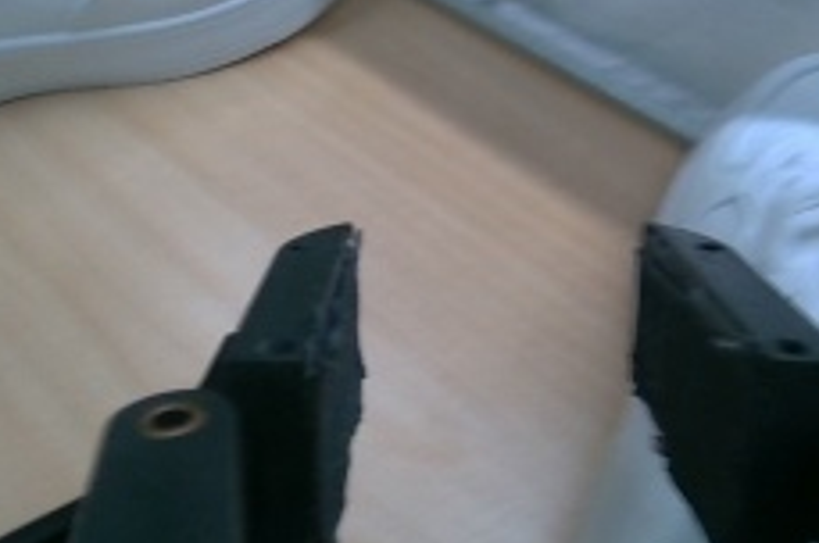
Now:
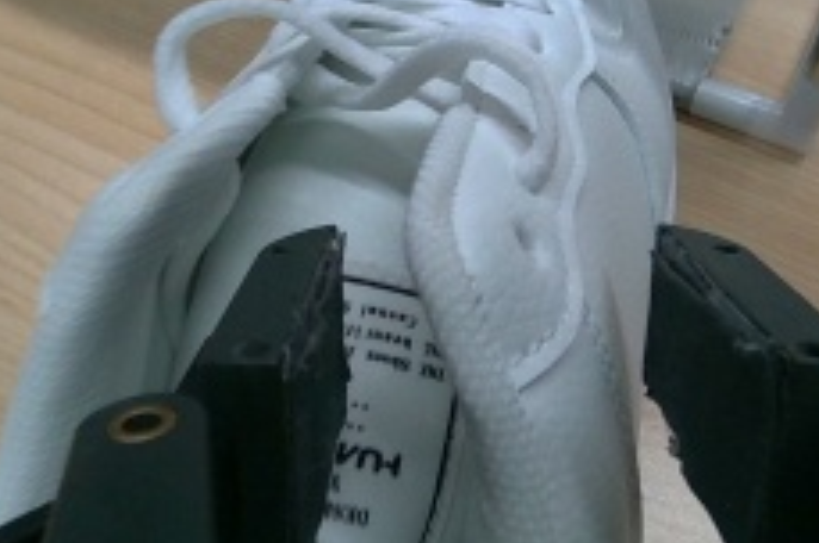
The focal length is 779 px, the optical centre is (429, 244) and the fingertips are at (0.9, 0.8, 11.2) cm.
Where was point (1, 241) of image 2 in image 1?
[382, 285]
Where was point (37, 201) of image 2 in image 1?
[415, 256]
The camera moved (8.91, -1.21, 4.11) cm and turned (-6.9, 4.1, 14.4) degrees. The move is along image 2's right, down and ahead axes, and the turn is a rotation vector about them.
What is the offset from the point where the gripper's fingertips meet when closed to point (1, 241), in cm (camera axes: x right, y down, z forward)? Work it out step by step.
Match in image 1: (382, 285)
Lens distortion: small
Without the rotation = (382, 285) rotated by (6.9, -4.1, -14.4) degrees = (326, 209)
Shift in x = 326 − 1 = 325 px
Pixels from centre = 326 − 429 = -103 px
Depth = (focal length × move right − pixels from centre × move ahead) / shift = (779 × 8.91 − (-103) × 4.11) / 325 = (6940.89 − (-423.33)) / 325 = 7364.22 / 325 = 22.7 cm
Right of the camera = (x − centre x) × depth / focal length = (1 − 429) × 22.7 / 779 = -12.5 cm
Down from the camera = (y − centre y) × depth / focal length = (241 − 244) × 22.7 / 779 = -0.1 cm
Offset = (right, down, depth) − fingertips = (-12.5, -0.1, 22.7) − (0.9, 0.8, 11.2) = (-13.4, -0.9, 11.5) cm
Between the fingers? no
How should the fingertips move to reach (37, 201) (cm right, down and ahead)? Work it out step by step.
Match in image 1: (415, 256)
Lens distortion: small
Without the rotation = (415, 256) rotated by (6.9, -4.1, -14.4) degrees = (351, 173)
Shift in x = 351 − 37 = 314 px
Pixels from centre = 351 − 429 = -78 px
Depth = (focal length × move right − pixels from centre × move ahead) / shift = (779 × 8.91 − (-78) × 4.11) / 314 = (6940.89 − (-320.58)) / 314 = 7261.47 / 314 = 23.1 cm
Right of the camera = (x − centre x) × depth / focal length = (37 − 429) × 23.1 / 779 = -11.6 cm
Down from the camera = (y − centre y) × depth / focal length = (201 − 244) × 23.1 / 779 = -1.3 cm
Offset = (right, down, depth) − fingertips = (-11.6, -1.3, 23.1) − (0.9, 0.8, 11.2) = (-12.5, -2.1, 11.9) cm
Between the fingers? no
